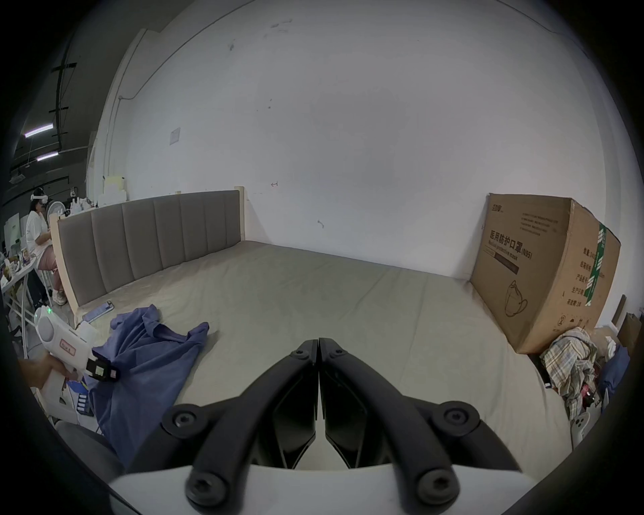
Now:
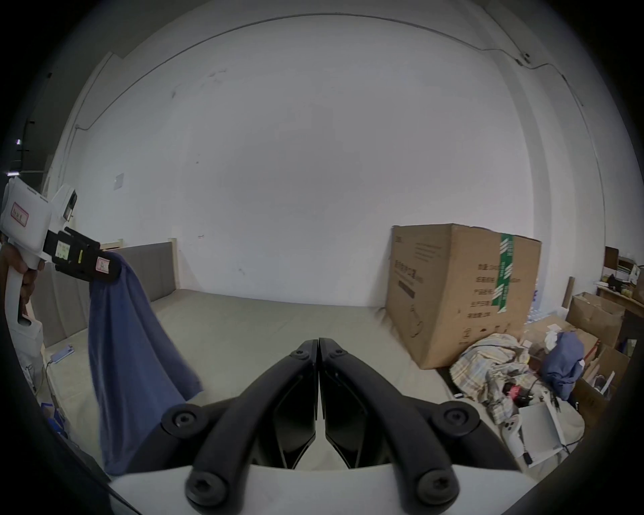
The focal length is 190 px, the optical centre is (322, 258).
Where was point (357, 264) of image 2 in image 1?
[449, 229]
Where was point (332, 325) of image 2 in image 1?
[425, 292]
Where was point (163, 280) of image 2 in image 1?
[227, 231]
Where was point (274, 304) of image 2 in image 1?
[356, 263]
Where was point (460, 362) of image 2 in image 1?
[552, 350]
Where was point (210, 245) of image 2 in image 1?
[284, 195]
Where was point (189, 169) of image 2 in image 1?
[259, 115]
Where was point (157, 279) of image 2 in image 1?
[220, 229]
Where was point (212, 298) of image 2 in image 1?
[283, 252]
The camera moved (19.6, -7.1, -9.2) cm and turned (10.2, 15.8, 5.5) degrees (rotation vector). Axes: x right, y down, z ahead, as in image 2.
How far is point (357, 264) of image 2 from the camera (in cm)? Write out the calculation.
Same point in image 1: (449, 229)
Lens distortion: too large to triangulate
Estimated depth ≈ 111.1 cm
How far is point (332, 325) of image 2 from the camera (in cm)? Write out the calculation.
Same point in image 1: (425, 292)
Lens distortion: too large to triangulate
Estimated depth ≈ 86.9 cm
